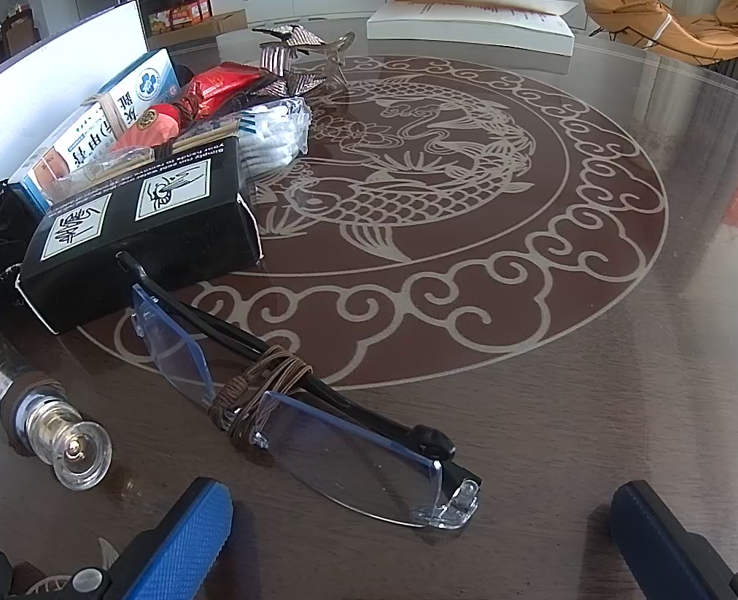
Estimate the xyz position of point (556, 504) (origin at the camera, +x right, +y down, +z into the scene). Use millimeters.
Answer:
(48, 53, 101)

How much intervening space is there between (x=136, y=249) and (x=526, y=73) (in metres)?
0.313

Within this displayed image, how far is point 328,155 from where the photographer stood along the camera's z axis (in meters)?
0.228

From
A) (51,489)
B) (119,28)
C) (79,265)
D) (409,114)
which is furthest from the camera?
(119,28)

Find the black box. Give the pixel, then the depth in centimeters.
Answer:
[141, 233], 14.5 centimeters

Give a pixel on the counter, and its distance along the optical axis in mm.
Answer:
(666, 409), 115 mm

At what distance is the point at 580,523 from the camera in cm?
9.6

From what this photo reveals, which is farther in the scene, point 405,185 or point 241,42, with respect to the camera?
point 241,42

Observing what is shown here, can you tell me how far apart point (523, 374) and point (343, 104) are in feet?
0.732

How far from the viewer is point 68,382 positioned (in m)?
0.143

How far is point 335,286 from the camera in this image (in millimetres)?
161

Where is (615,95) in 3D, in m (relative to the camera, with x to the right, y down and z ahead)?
(0.186, -0.168, 0.289)

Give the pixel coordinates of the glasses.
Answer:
[302,409]

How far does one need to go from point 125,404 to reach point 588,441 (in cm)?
14.9

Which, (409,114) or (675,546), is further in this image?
(409,114)

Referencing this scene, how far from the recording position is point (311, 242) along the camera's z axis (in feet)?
0.589

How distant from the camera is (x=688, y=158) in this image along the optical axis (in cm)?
22.4

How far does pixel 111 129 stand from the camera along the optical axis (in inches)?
9.28

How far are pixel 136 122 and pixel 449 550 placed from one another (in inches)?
9.95

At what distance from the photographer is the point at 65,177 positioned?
20.4 centimetres

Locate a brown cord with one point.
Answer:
(258, 394)
